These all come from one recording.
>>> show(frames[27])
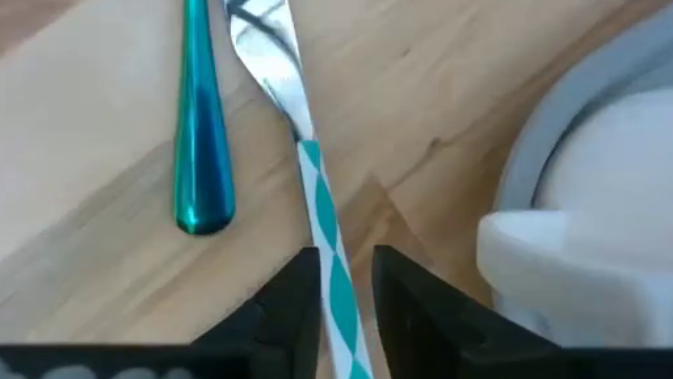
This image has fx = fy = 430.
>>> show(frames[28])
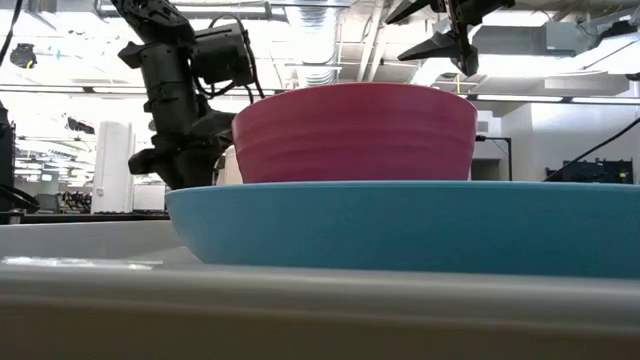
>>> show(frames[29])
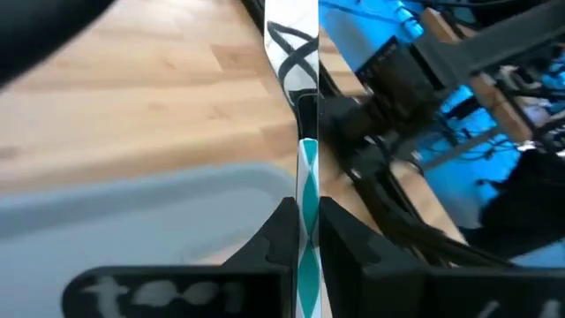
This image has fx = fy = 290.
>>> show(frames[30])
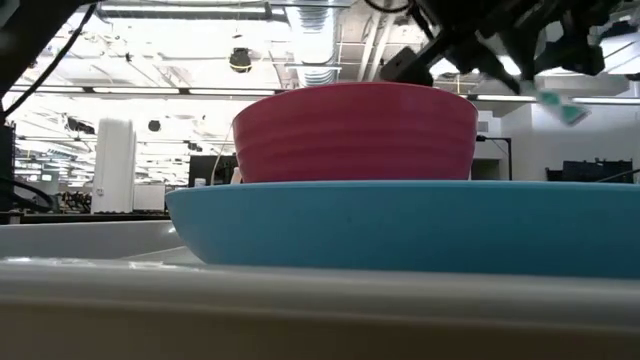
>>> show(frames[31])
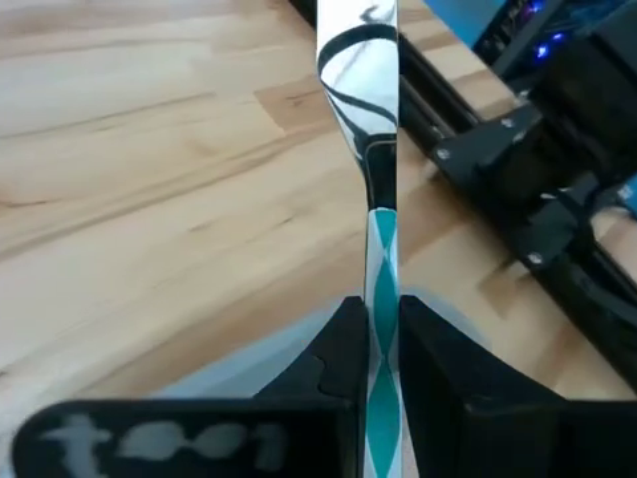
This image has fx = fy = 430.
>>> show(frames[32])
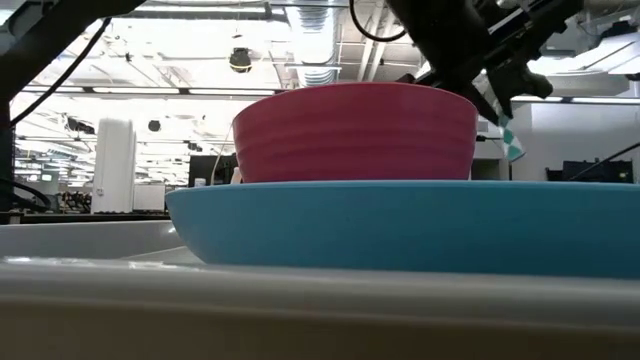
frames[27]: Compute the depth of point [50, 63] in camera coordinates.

about 4.5 inches

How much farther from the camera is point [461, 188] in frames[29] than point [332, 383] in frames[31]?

95.5 inches

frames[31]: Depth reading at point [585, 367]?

about 12.0 inches

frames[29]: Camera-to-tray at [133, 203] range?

about 8.5 inches

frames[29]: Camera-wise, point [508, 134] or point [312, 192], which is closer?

point [312, 192]

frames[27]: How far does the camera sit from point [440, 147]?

about 5.7 inches

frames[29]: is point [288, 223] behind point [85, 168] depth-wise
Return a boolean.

false

